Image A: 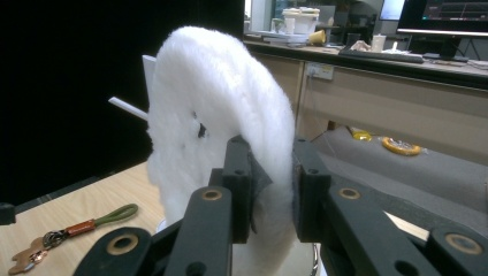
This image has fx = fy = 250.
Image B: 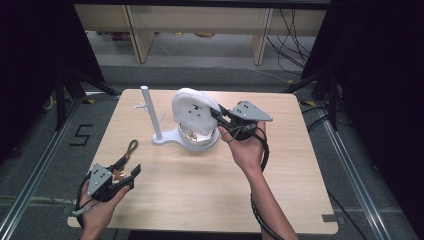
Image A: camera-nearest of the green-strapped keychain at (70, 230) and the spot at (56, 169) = The green-strapped keychain at (70, 230)
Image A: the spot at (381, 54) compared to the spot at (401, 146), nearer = The spot at (381, 54)
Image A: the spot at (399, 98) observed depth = 4.4 feet
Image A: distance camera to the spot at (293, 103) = 5.9 feet
